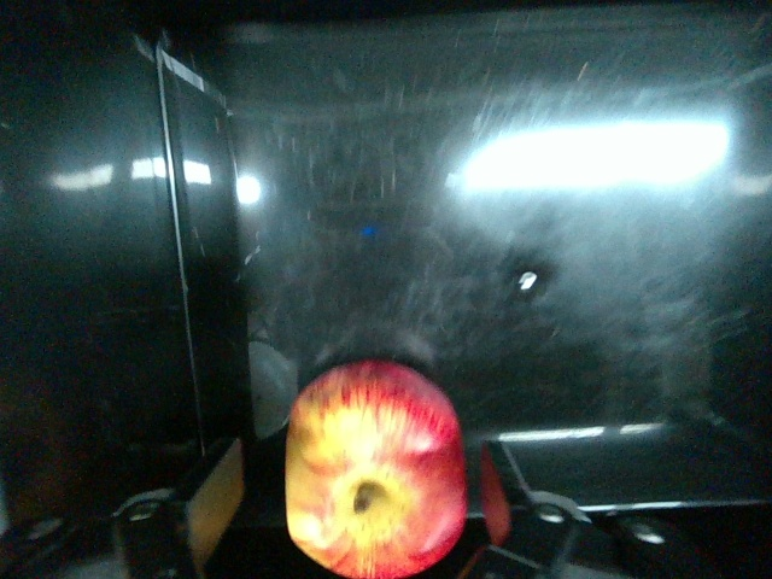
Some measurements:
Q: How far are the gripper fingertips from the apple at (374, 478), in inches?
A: approx 0.7 inches
